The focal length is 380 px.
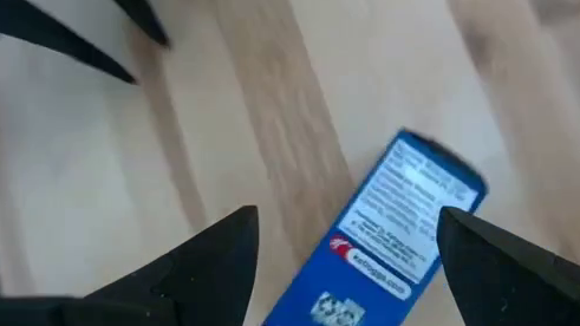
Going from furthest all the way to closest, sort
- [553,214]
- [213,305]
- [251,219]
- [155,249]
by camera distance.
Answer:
[155,249]
[553,214]
[251,219]
[213,305]

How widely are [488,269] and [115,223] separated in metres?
0.222

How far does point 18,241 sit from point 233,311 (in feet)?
0.765

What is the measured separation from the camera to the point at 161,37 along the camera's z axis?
0.242 metres

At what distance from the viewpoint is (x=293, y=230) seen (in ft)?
0.734

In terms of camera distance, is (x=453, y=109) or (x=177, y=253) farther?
(x=453, y=109)

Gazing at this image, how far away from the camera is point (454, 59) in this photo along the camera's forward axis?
224mm

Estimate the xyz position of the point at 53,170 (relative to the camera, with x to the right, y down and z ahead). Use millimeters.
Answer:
(-151, 5, 253)

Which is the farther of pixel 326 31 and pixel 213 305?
pixel 326 31

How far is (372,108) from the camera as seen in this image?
0.229 metres

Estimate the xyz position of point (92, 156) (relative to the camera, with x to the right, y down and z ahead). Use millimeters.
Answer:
(-125, -4, 249)

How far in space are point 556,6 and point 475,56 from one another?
0.190 ft

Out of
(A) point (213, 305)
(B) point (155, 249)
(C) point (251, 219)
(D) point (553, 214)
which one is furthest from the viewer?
(B) point (155, 249)

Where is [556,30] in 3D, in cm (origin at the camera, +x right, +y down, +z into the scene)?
(16.0, -8.0, 21.6)

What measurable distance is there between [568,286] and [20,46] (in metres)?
0.325

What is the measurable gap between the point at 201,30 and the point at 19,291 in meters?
0.201

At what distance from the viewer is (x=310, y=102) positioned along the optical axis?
0.235 metres

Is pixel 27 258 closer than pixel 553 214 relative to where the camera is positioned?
No

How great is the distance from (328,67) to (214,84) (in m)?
0.073

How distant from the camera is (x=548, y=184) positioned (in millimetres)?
205

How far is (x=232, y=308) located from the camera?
0.082 metres

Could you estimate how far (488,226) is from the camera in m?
0.088

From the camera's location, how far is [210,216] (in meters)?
0.232
